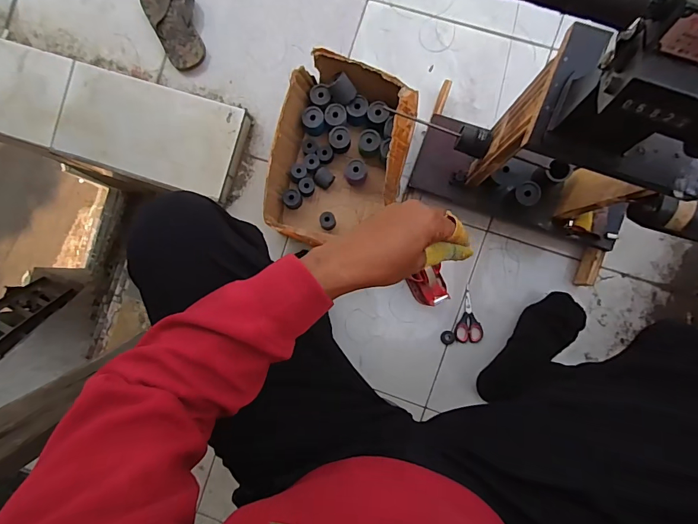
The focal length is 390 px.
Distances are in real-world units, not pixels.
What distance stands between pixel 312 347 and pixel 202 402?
171 millimetres

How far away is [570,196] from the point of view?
75.5 cm

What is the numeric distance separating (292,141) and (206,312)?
1.802 feet

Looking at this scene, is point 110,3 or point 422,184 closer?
point 422,184

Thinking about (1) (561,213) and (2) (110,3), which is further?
(2) (110,3)

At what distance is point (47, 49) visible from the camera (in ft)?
2.944

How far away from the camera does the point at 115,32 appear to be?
91.0 centimetres

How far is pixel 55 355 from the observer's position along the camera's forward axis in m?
1.462

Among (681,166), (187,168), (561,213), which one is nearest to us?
(681,166)

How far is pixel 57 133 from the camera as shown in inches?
33.24

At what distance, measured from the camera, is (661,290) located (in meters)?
0.858

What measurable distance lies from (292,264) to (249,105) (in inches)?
24.95

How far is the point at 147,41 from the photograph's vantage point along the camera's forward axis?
2.937 feet

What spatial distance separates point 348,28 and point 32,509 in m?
0.958

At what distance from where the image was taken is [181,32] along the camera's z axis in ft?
2.880

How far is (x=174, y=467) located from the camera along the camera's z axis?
0.949 ft

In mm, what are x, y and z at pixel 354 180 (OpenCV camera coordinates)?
(8, -169, 837)

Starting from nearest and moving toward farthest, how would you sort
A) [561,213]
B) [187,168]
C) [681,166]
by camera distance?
[681,166]
[561,213]
[187,168]

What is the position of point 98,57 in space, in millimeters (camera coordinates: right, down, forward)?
(-587, -477, 904)

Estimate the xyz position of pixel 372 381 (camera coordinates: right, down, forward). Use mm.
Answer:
(50, 263, 860)

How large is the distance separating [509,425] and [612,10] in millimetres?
446

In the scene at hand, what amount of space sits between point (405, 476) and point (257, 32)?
36.12 inches
